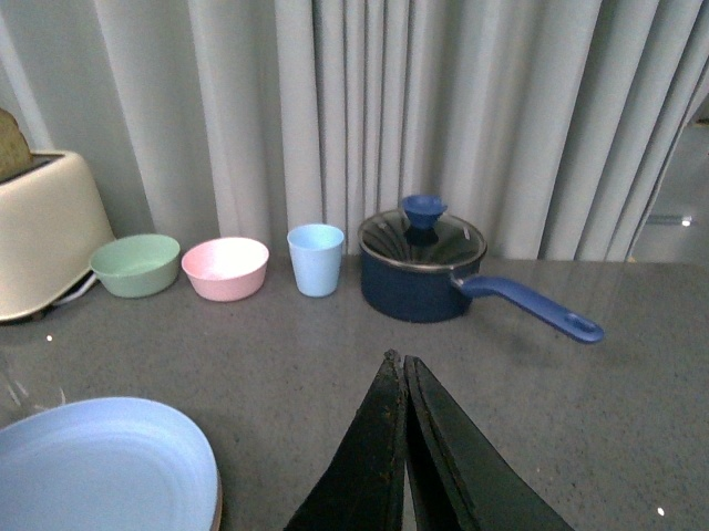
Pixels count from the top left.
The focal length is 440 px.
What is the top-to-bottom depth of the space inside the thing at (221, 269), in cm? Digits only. 3.7
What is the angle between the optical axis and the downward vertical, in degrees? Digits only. 60
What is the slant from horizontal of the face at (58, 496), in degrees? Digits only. 3
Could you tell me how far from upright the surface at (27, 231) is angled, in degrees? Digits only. 7
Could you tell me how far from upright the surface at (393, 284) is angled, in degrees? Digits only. 2
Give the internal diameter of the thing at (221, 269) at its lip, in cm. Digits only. 11.6
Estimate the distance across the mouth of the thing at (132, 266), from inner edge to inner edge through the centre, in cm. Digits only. 11.9
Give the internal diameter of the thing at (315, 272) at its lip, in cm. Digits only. 7.3
